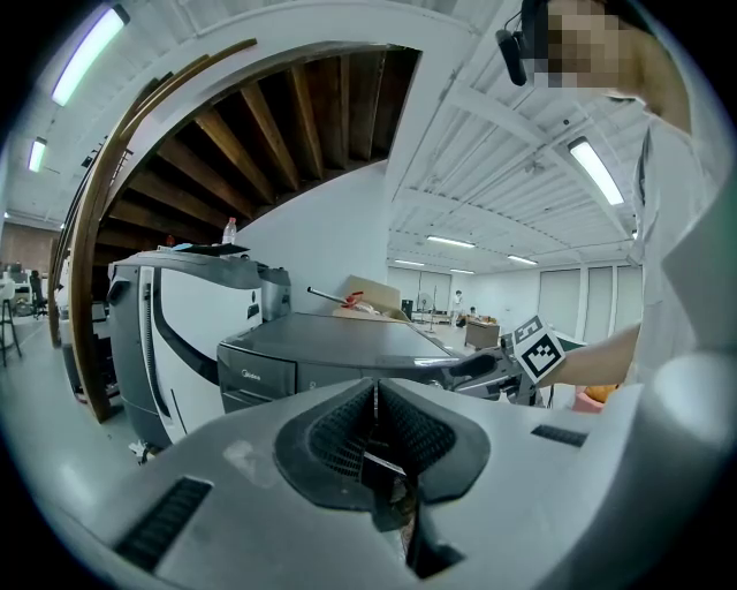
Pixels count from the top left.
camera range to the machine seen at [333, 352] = 38.3 centimeters
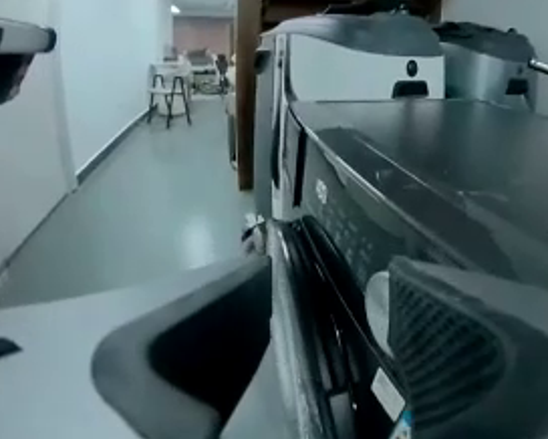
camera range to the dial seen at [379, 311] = 21.9 centimeters
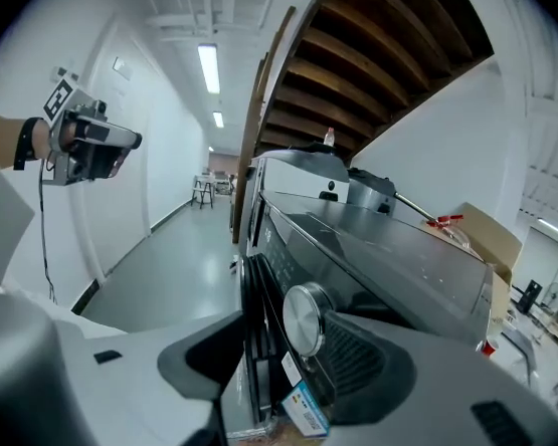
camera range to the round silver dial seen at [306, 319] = 10.8 centimeters
